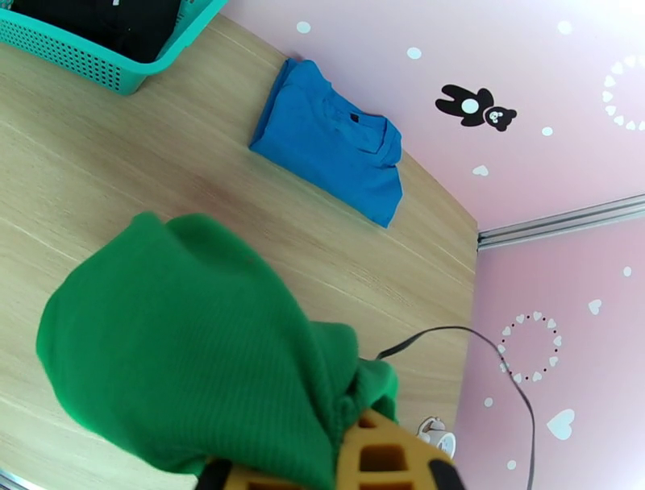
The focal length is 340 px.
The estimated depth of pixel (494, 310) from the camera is 29.9 inches.
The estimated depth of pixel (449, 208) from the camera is 28.5 inches.
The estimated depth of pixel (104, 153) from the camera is 11.9 inches.
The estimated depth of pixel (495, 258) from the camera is 32.0 inches.
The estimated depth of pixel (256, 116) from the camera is 17.3 inches.
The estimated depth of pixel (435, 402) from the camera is 23.5 inches.
